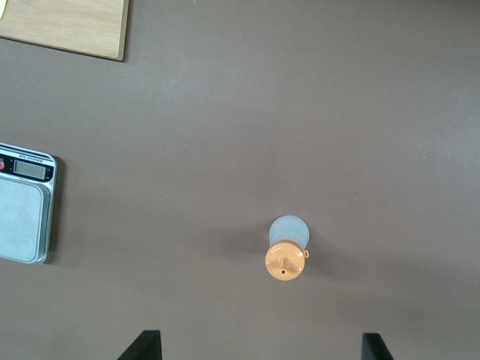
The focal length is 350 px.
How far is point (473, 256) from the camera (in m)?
0.609
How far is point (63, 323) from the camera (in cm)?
66.6
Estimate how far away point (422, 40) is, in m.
0.549
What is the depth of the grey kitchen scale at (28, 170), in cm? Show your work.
Actual span ≈ 19.9 cm
Edge pixels: (28, 150), (28, 263)
Span in the image = 263 − 150 = 113 px
Distance from the camera = focal length × actual span ÷ span in the image = 350 × 19.9 ÷ 113 = 61.6 cm
